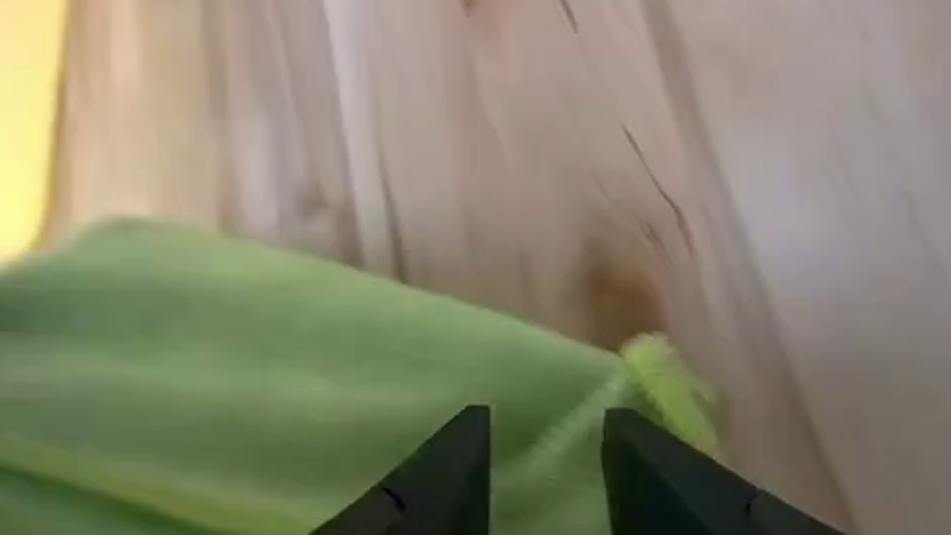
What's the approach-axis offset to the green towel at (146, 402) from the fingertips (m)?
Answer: 0.024m.
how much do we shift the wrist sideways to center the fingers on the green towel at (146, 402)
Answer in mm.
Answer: 86mm to the left.
